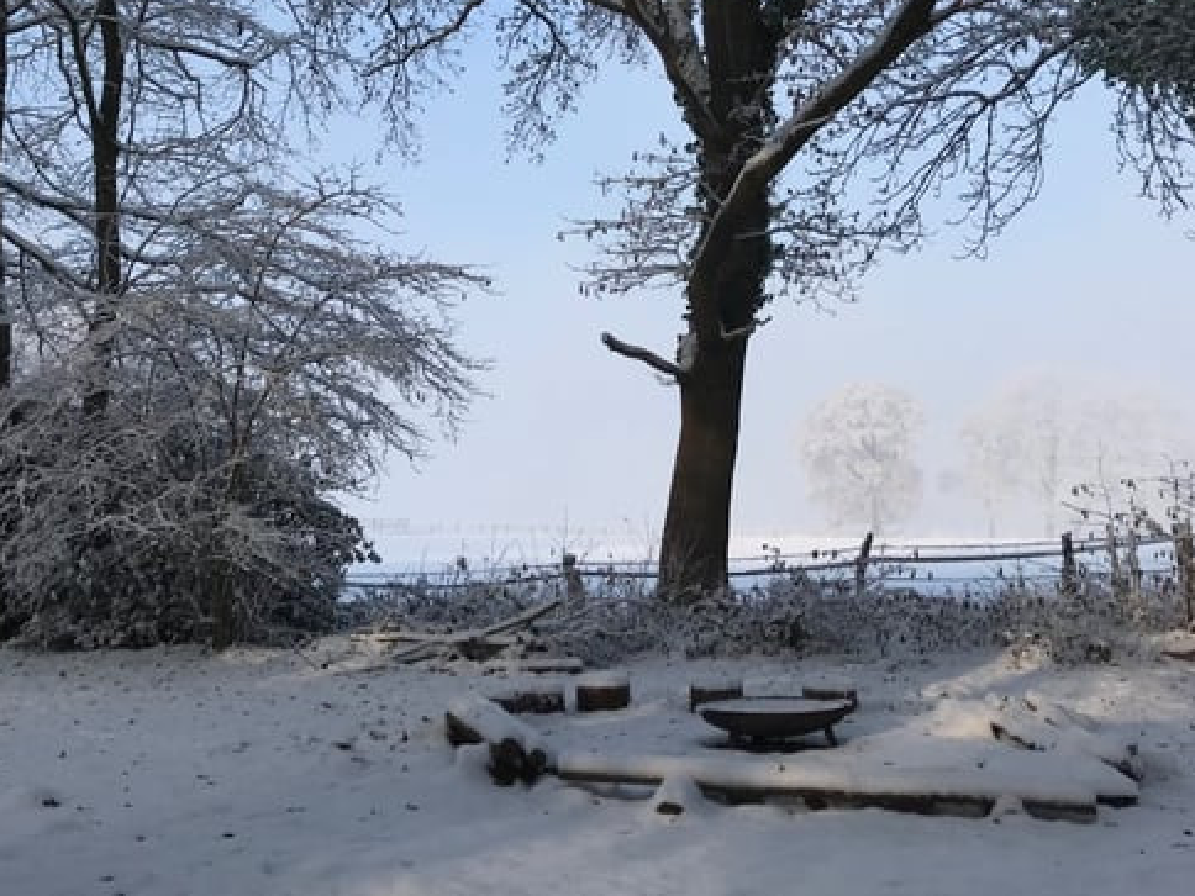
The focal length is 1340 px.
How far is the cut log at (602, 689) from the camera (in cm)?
840.6
